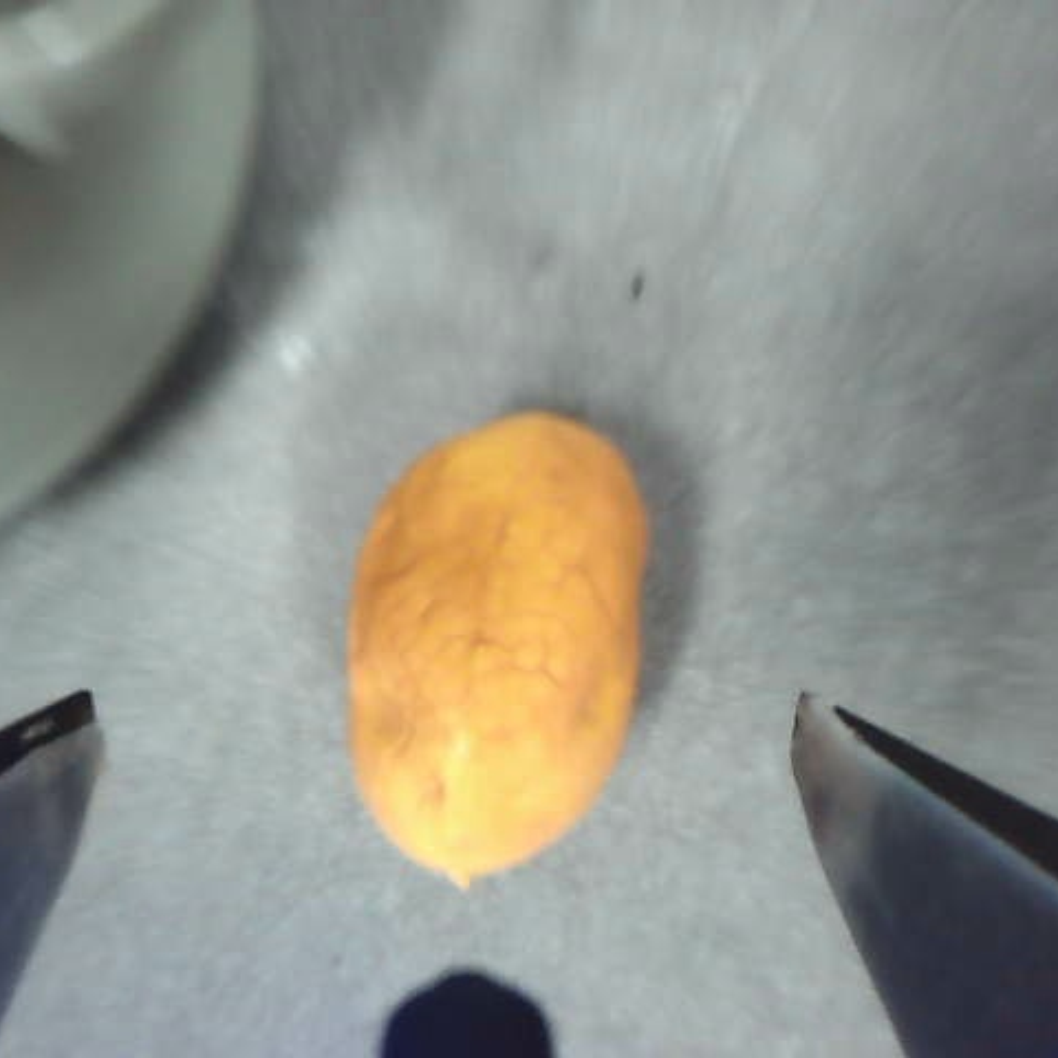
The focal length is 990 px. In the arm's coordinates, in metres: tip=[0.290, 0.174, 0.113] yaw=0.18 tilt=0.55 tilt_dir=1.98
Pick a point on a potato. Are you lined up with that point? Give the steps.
Potato: at (494, 635)
Spot straight below the gripper: (483, 712)
Gap right in the image ≈ 0.003 m
Gap up in the image ≈ 0.014 m
Image right, in the arm's axes = (cos(yaw), sin(yaw)) = (cos(0.18), sin(0.18)) = (0.984, 0.179)
Image up, in the arm's axes = (-sin(yaw), cos(yaw)) = (-0.179, 0.984)
Move = gap right × image right + gap up × image up = 0.003 × (0.984, 0.179) + 0.014 × (-0.179, 0.984) = (0.000, 0.014) m
New position = tip + move = (0.290, 0.174) + (0.000, 0.014) = (0.290, 0.188) m
Length of the move = √(0.000² + 0.014²) = 0.014 m
Lined up (within 0.02 m)? 0.014 < 0.02, so yes
